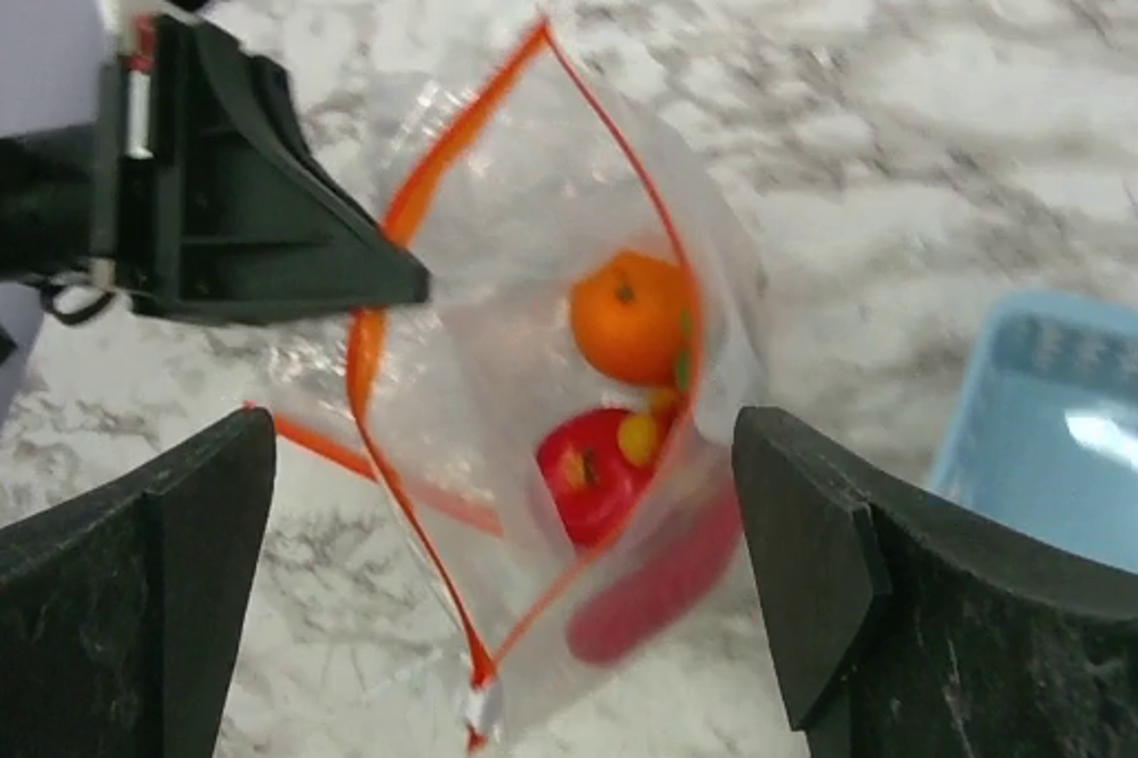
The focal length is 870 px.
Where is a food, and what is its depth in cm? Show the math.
Position in the image: (630, 312)
Endpoints: (631, 253), (631, 383)
Apparent size = 383 - 253 = 130 px
Actual size ≈ 6.4 cm
Depth = focal length * actual size / apparent size = 870 * 6.4 / 130 = 42.8 cm
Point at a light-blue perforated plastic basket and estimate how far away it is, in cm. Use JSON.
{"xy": [1097, 434], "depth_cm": 38.3}
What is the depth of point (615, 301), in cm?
42.1
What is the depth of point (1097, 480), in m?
0.379
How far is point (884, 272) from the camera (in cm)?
44.4
